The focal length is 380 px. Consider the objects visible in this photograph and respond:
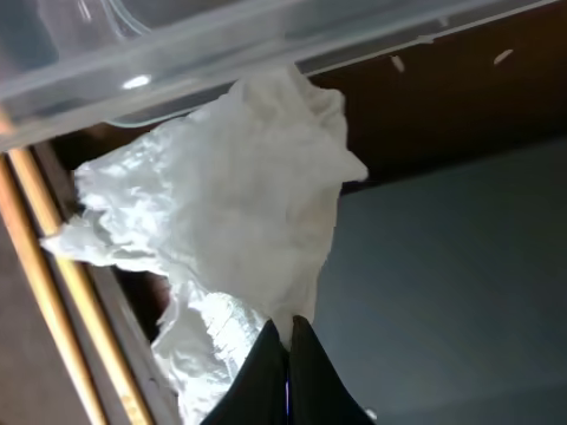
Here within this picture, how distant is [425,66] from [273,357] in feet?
0.353

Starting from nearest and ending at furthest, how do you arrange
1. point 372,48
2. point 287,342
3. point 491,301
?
point 287,342
point 372,48
point 491,301

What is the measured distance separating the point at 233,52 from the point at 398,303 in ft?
0.379

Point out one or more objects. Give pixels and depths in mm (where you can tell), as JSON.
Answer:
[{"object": "clear ribbed bin", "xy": [142, 48]}, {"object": "crumpled white wrapper", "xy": [225, 213]}, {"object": "matte black bin", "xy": [495, 237], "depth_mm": 147}]

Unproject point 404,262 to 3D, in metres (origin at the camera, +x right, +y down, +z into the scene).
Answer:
(0.048, 0.020, 0.151)

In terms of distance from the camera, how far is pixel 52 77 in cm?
13.2

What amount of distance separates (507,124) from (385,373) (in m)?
0.113

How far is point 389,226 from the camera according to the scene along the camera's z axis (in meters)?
0.147

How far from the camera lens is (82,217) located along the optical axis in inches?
5.60

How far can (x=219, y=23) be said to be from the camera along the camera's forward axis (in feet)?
0.412

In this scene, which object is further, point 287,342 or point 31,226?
point 31,226

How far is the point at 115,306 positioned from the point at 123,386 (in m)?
0.042

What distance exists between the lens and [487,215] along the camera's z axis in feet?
0.472

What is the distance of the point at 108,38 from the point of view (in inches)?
5.04

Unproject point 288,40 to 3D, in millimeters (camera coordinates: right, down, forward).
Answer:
(2, -57, 127)

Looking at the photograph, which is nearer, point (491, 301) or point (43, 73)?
point (43, 73)

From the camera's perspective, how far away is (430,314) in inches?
6.26

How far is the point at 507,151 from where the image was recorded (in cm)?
13.7
